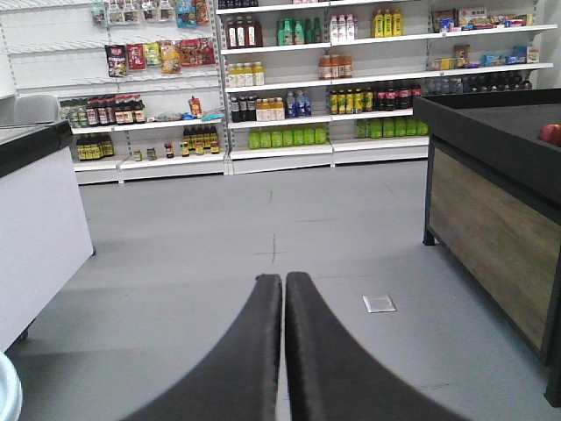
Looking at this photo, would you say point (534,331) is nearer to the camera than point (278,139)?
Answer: Yes
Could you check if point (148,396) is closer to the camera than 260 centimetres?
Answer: Yes
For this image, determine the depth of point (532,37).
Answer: 379 centimetres
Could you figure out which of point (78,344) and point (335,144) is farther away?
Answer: Point (335,144)
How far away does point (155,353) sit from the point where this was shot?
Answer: 160 centimetres
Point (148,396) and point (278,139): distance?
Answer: 275 centimetres
